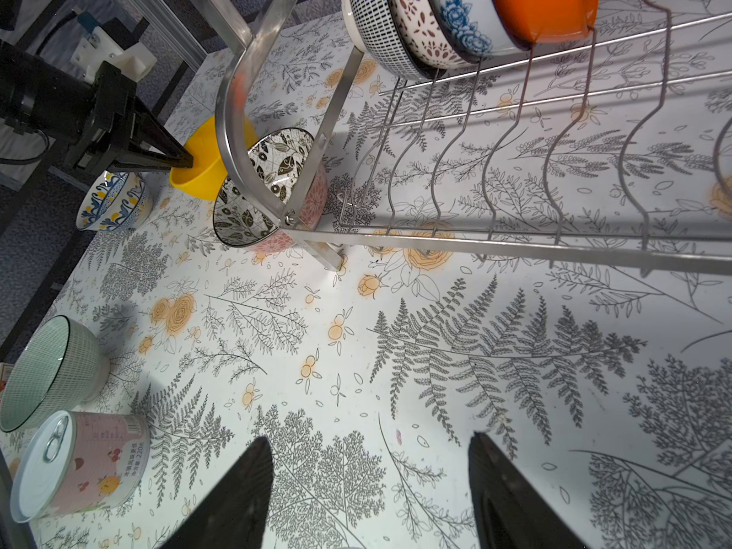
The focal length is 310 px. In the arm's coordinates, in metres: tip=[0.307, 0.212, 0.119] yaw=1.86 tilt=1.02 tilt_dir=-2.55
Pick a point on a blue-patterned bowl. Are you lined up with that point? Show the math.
Blue-patterned bowl: pixel (477, 35)
Going straight down, the gripper lands at: (448, 453)
Error right in the picture ≈ 0.061 m
Error up in the picture ≈ 0.209 m
Picture right, in the arm's axes = (cos(yaw), sin(yaw)) = (cos(1.86), sin(1.86)) = (-0.285, 0.958)
Picture up, in the arm's axes = (-sin(yaw), cos(yaw)) = (-0.958, -0.285)
Move = error right × picture right + error up × picture up = 0.061 × (-0.285, 0.958) + 0.209 × (-0.958, -0.285) = (-0.218, -0.001) m
Target = tip + move = (0.307, 0.212) + (-0.218, -0.001) = (0.089, 0.211) m
Distance to move = √((-0.218)² + (-0.001)²) = 0.218 m
Lined up (within 0.02 m)? 0.218 ≥ 0.02, so no
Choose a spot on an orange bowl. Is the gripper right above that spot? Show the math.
Orange bowl: pixel (541, 21)
Going straight down, the gripper lands at: (448, 453)
Error right in the picture ≈ 0.094 m
Error up in the picture ≈ 0.204 m
Picture right, in the arm's axes = (cos(yaw), sin(yaw)) = (cos(1.86), sin(1.86)) = (-0.285, 0.958)
Picture up, in the arm's axes = (-sin(yaw), cos(yaw)) = (-0.958, -0.285)
Move = error right × picture right + error up × picture up = 0.094 × (-0.285, 0.958) + 0.204 × (-0.958, -0.285) = (-0.222, 0.032) m
Target = tip + move = (0.307, 0.212) + (-0.222, 0.032) = (0.085, 0.244) m
Distance to move = √((-0.222)² + 0.032²) = 0.224 m
Lined up (within 0.02 m)? 0.224 ≥ 0.02, so no
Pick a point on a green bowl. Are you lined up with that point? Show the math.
Green bowl: pixel (62, 367)
Going straight down, the gripper lands at: (448, 453)
Error right in the picture ≈ -0.361 m
Error up in the picture ≈ 0.066 m
Picture right, in the arm's axes = (cos(yaw), sin(yaw)) = (cos(1.86), sin(1.86)) = (-0.285, 0.958)
Picture up, in the arm's axes = (-sin(yaw), cos(yaw)) = (-0.958, -0.285)
Move = error right × picture right + error up × picture up = -0.361 × (-0.285, 0.958) + 0.066 × (-0.958, -0.285) = (0.040, -0.365) m
Target = tip + move = (0.307, 0.212) + (0.040, -0.365) = (0.347, -0.153) m
Distance to move = √(0.040² + (-0.365)²) = 0.367 m
Lined up (within 0.02 m)? 0.367 ≥ 0.02, so no
